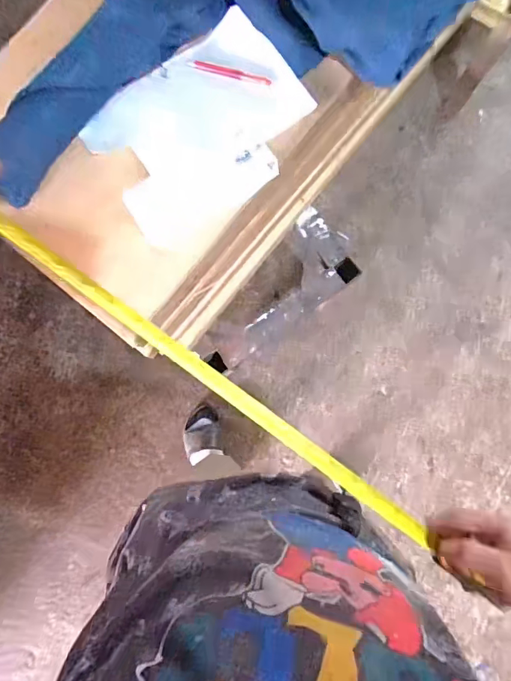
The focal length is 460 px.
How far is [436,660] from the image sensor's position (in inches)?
10.89

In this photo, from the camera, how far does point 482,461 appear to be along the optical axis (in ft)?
4.19

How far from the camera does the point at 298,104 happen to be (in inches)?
23.42

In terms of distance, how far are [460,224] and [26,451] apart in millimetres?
1412

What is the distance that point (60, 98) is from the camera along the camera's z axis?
585mm

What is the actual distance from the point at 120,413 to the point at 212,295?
586mm

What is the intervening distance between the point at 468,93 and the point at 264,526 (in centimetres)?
144.8

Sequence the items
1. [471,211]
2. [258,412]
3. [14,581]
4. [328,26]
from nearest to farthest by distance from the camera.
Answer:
[258,412], [328,26], [14,581], [471,211]

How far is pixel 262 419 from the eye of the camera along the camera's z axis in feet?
1.26

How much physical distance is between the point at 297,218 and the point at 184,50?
43.8 centimetres

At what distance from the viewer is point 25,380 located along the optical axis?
4.325 feet

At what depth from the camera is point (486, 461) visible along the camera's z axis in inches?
50.27

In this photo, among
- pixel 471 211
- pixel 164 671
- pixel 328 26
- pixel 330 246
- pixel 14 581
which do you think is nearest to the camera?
pixel 164 671

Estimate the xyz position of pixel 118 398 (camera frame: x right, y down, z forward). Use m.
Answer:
(-0.387, 0.165, 1.294)

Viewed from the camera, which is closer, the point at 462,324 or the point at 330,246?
the point at 330,246

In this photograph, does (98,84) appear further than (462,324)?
No

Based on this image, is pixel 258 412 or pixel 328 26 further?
pixel 328 26

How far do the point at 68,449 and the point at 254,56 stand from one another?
110.3 centimetres

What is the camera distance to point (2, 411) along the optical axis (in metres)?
1.30

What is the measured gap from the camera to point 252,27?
23.53 inches

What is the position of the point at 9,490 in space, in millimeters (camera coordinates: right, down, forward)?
(-683, 416, 1274)

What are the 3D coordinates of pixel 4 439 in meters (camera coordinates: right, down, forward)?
(-0.704, 0.279, 1.287)

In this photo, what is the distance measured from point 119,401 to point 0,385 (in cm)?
35.3
